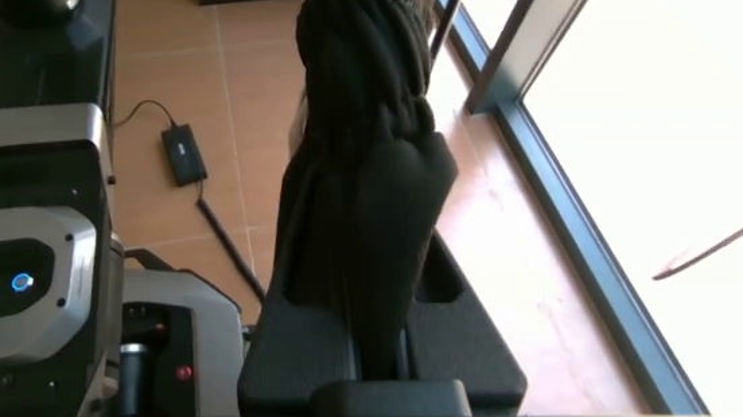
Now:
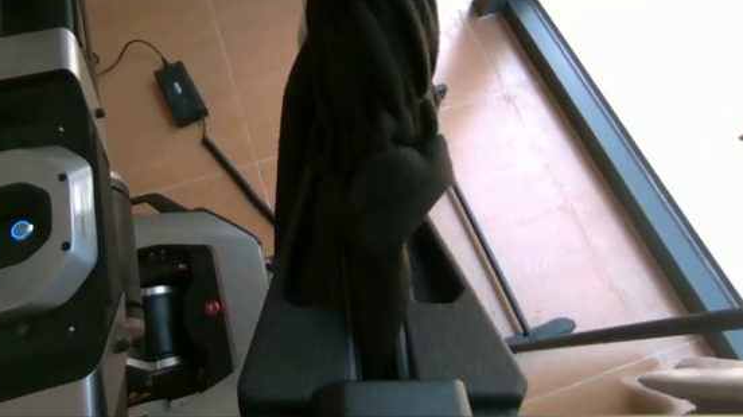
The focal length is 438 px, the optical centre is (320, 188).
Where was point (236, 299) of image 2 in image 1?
[209, 363]
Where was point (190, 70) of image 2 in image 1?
[195, 133]
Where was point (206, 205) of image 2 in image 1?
[192, 266]
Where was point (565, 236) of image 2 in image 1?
[542, 334]
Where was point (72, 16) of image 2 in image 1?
[102, 93]
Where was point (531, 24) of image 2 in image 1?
[518, 128]
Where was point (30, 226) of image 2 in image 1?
[30, 279]
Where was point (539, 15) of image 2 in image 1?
[526, 121]
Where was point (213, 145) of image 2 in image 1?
[207, 208]
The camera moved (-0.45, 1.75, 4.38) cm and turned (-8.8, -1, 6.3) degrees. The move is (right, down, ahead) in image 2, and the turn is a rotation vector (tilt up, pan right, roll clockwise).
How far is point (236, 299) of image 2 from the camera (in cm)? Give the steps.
In image 1: (209, 363)
Lens distortion: small
Corrected for the turn = (209, 363) rotated by (8.8, 1, -6.3) degrees = (238, 298)
Disparity in x = 238 − 236 = 2 px, too small to triangulate
Depth by eye ≈ 91.8 cm
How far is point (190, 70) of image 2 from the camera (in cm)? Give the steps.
In image 1: (195, 133)
Lens distortion: small
Corrected for the turn = (195, 133) rotated by (8.8, 1, -6.3) degrees = (191, 78)
Disparity in y = 78 − 70 = 8 px, too small to triangulate
Depth by eye ≈ 140.4 cm
